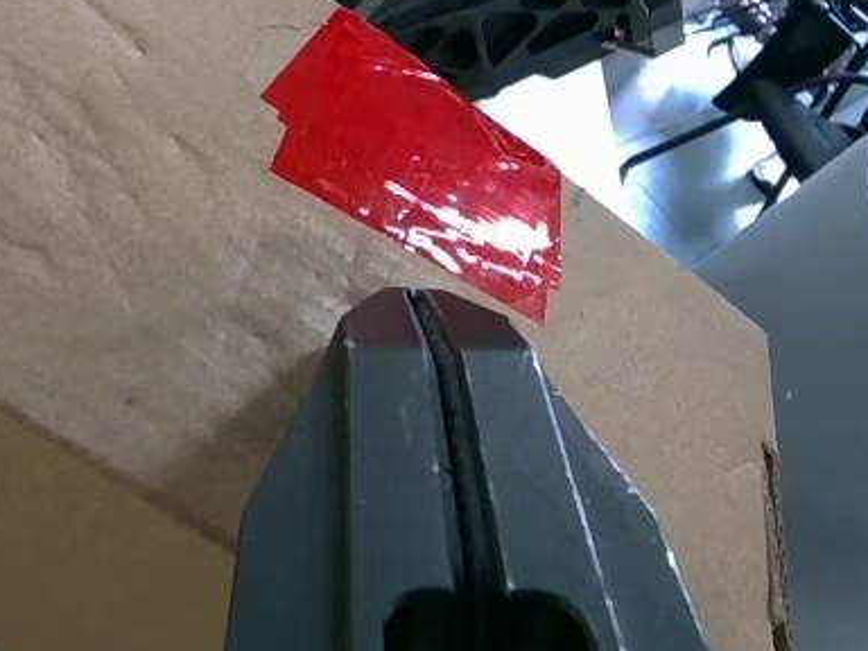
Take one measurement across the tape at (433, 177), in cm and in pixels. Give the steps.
Real size ≈ 4.9 cm
Edge pixels: (282, 70), (561, 269)
Apparent size = √((561 - 282)² + (269 - 70)²) = 343 px
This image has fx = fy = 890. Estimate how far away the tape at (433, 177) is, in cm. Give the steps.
Distance from the camera = focal length × real size / apparent size = 890 × 4.9 / 343 = 12.7 cm
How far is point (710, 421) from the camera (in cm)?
12.9
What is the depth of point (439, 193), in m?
0.128
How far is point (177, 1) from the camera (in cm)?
11.9
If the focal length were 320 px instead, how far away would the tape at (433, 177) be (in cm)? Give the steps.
Distance from the camera = focal length × real size / apparent size = 320 × 4.9 / 343 = 4.6 cm
